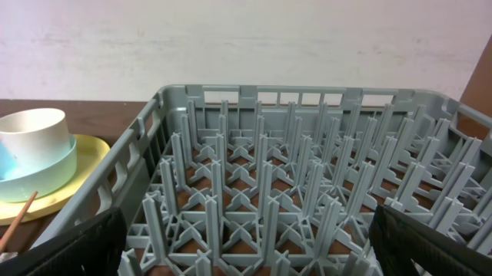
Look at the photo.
Prompt: How far away from the fingertips is the plate near (85, 164)?
Response: approx 0.385 m

